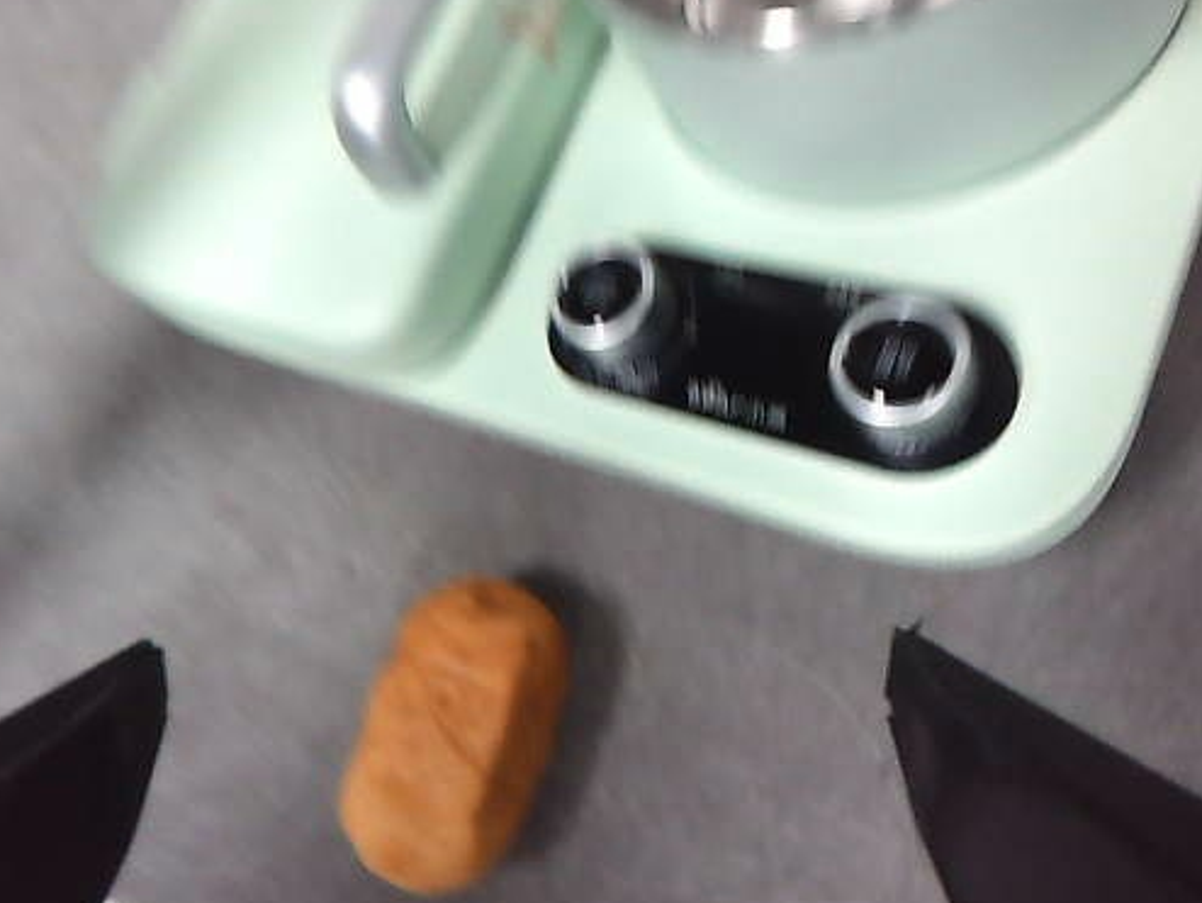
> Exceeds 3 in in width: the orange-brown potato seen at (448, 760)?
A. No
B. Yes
A
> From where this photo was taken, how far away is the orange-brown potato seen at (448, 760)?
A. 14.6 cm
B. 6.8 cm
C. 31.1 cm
C
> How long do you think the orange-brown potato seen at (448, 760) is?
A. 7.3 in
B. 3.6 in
B
